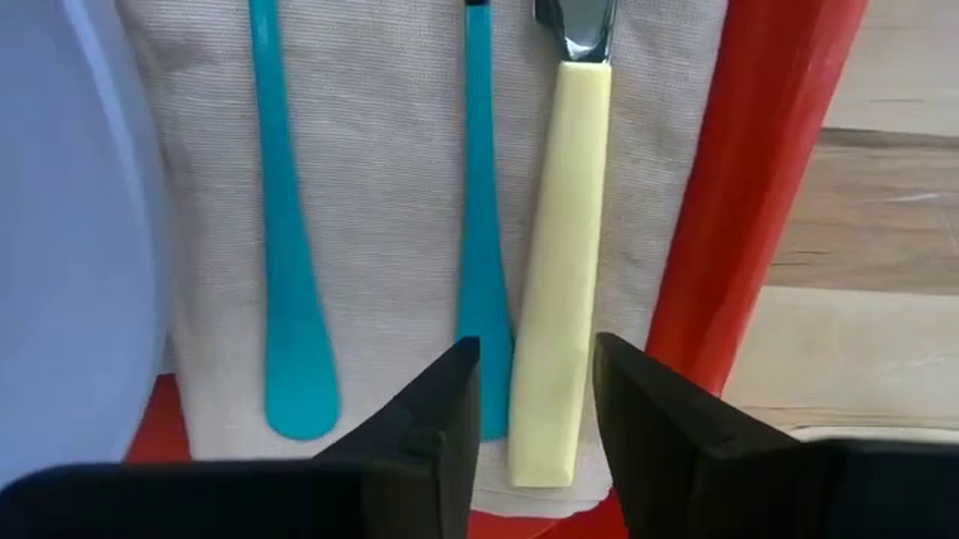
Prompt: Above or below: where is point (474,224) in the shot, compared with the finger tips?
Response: above

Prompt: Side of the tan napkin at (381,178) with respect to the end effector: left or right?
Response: left

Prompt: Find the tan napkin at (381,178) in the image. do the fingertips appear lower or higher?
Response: lower

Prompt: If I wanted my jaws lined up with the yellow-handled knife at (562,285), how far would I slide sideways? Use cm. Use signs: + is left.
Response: -0.7

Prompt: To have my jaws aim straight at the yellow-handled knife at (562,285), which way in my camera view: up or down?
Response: up

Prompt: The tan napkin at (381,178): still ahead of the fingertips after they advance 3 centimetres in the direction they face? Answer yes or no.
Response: no

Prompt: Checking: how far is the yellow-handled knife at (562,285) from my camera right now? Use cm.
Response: 11.3

